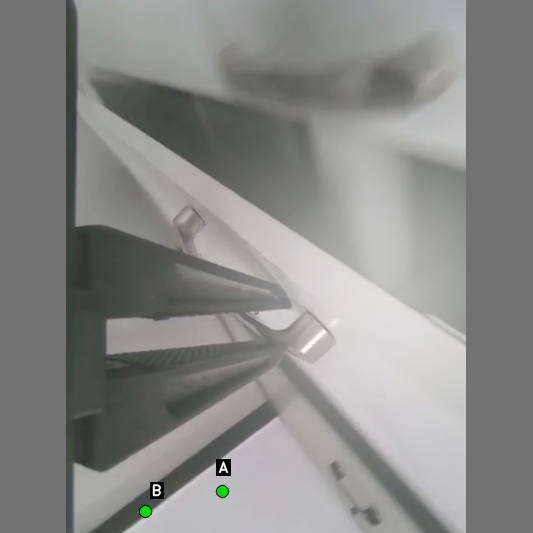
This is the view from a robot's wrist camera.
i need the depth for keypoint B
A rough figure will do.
92cm
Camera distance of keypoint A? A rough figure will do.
94cm
